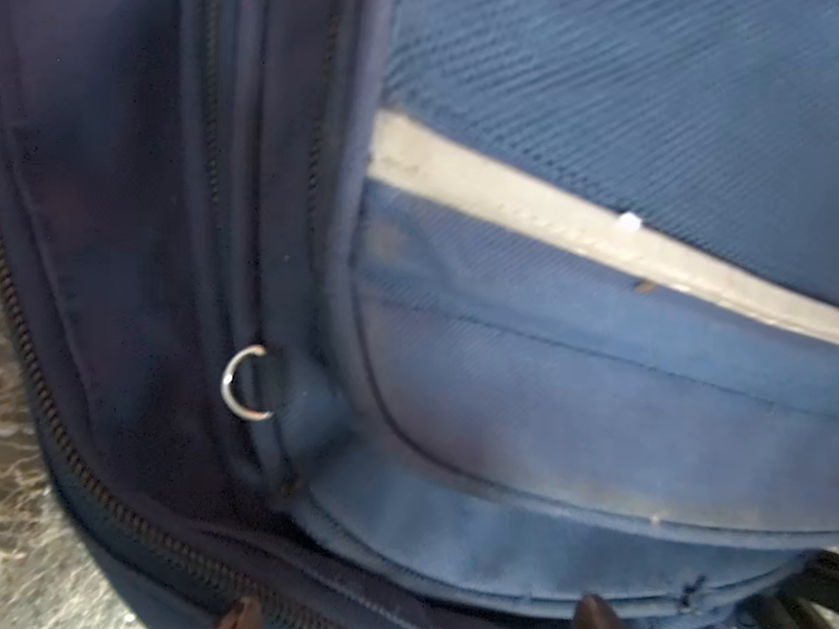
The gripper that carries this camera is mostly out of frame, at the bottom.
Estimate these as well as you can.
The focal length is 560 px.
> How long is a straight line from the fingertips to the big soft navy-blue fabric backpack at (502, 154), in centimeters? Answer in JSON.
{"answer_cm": 7.6}
